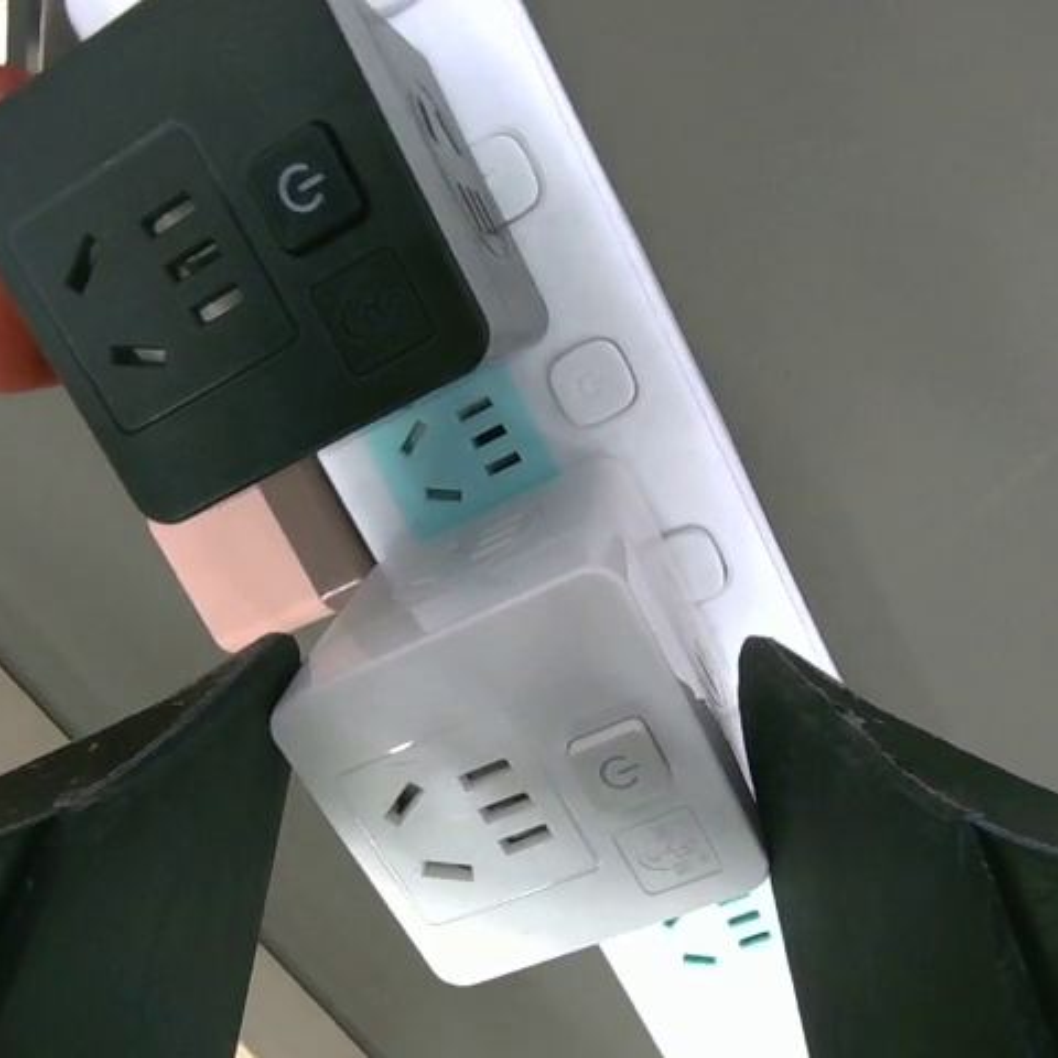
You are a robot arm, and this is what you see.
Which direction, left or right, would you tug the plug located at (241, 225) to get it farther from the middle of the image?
left
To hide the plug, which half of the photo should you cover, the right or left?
left
